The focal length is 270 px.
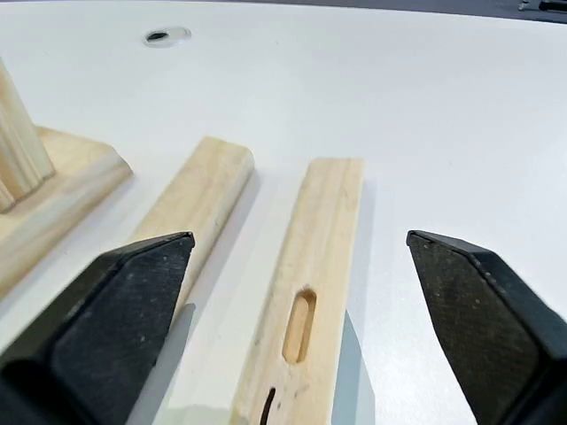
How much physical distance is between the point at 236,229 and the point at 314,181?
0.058m

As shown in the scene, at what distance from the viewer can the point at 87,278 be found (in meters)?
0.061

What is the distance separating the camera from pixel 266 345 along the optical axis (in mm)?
108

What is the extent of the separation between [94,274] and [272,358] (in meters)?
0.070

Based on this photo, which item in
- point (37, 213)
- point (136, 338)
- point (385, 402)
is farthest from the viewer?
point (37, 213)

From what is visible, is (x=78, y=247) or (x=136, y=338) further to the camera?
(x=78, y=247)

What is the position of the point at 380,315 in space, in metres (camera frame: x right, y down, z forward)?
(0.042, 0.045, 0.134)

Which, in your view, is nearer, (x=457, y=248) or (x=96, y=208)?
(x=457, y=248)

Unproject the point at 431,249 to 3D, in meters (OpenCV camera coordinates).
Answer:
(0.043, 0.008, 0.084)

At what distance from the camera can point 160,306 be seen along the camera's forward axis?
78mm

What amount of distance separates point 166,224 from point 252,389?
99 millimetres

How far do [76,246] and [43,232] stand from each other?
22 millimetres

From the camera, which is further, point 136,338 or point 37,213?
point 37,213

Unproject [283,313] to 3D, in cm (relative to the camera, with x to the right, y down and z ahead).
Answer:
(-0.5, 3.9, 11.6)

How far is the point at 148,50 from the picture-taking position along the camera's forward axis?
30.9 cm

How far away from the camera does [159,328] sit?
77 mm

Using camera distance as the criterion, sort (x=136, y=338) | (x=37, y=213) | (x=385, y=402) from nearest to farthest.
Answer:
(x=136, y=338), (x=385, y=402), (x=37, y=213)

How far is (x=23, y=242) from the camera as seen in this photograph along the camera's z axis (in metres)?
0.154

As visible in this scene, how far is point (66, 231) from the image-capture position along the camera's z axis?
0.168m

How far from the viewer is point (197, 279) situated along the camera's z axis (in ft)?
0.486

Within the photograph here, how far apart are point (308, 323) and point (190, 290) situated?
0.228ft

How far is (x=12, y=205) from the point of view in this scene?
0.520 ft

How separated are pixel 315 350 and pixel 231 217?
9.8 centimetres
